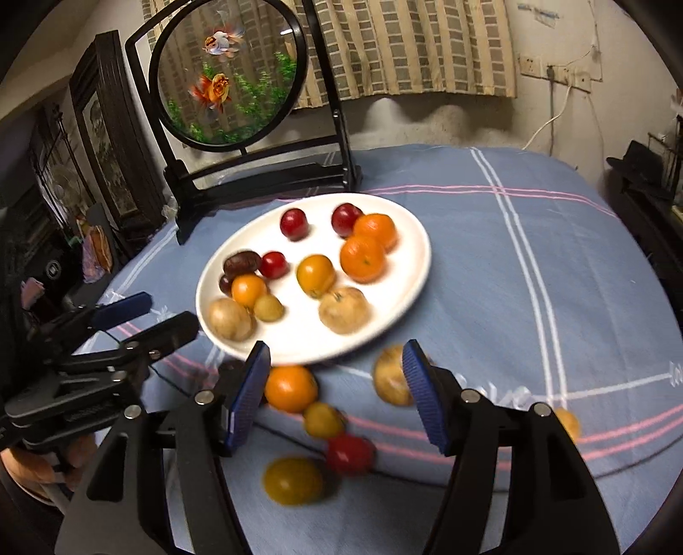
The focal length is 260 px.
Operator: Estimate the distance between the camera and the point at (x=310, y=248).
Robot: The camera sees the point at (x=310, y=248) at a depth of 32.2 cm.
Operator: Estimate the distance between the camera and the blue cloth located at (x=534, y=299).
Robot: The camera sees the blue cloth located at (x=534, y=299) at a depth of 19.1 cm.
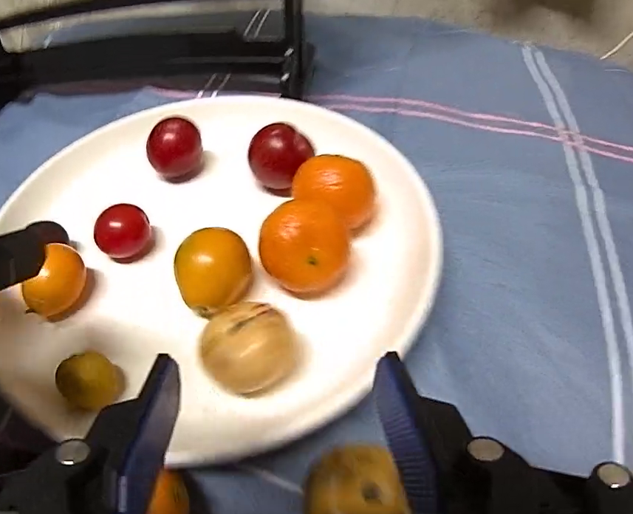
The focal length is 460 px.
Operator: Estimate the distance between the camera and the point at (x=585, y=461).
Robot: The camera sees the point at (x=585, y=461) at a depth of 16.3 cm.
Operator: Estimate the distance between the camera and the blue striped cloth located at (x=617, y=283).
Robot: The camera sees the blue striped cloth located at (x=617, y=283) at a depth of 22.0 cm.
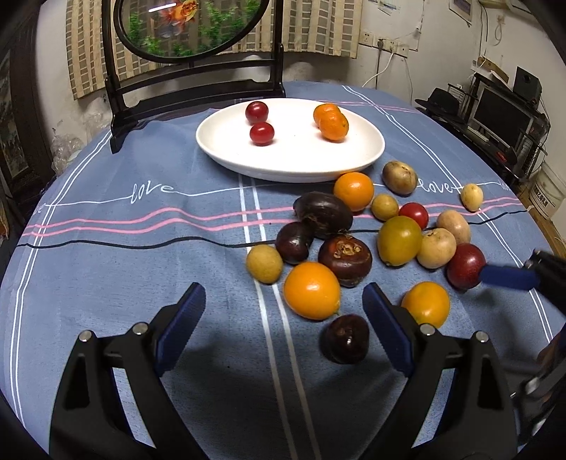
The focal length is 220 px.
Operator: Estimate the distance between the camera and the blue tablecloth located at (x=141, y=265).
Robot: The camera sees the blue tablecloth located at (x=141, y=265) at a depth of 15.4 cm.
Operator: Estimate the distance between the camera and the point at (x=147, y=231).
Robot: The camera sees the point at (x=147, y=231) at a depth of 17.7 cm.
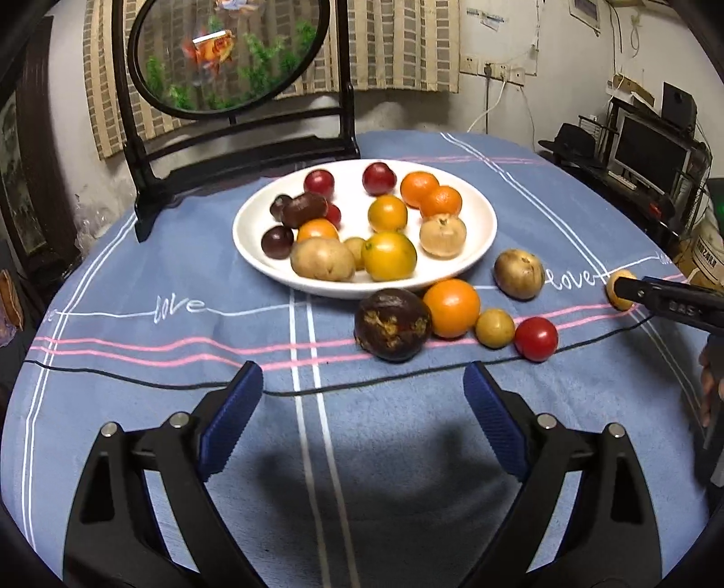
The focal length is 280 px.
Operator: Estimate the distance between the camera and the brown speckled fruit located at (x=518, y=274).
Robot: The camera sees the brown speckled fruit located at (x=518, y=274) at a depth of 19.3 cm.
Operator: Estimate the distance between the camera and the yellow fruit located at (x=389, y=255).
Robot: The camera sees the yellow fruit located at (x=389, y=255) at a depth of 19.1 cm.
